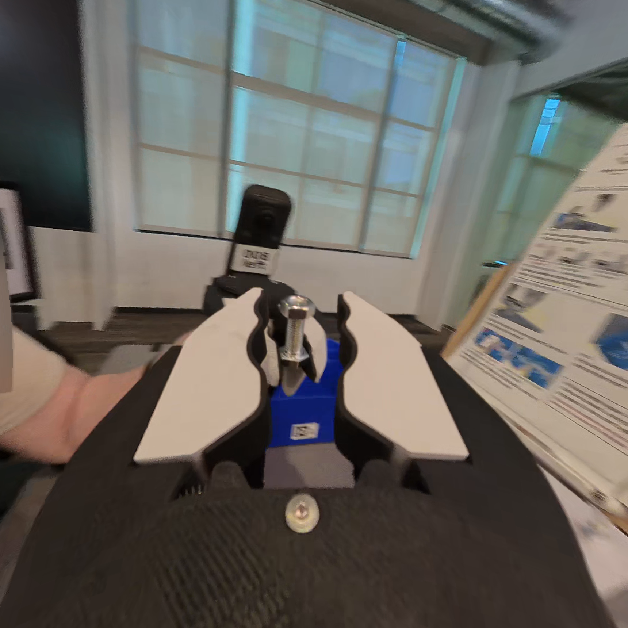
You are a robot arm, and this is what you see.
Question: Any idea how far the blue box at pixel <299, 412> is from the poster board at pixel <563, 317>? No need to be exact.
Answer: 15 inches.

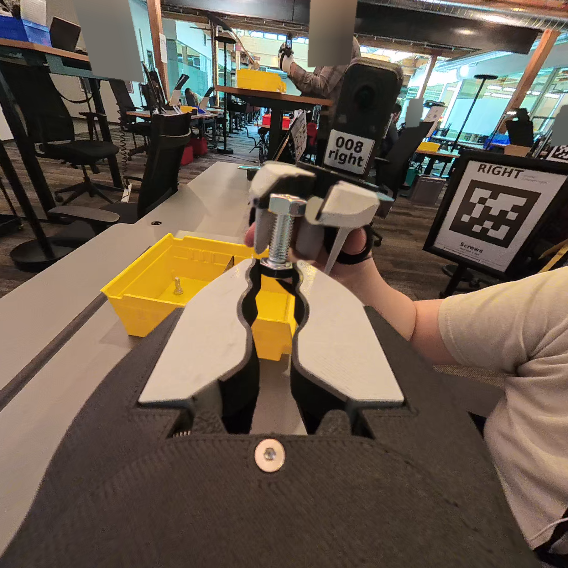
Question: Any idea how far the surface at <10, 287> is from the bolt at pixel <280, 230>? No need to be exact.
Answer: 83 inches.

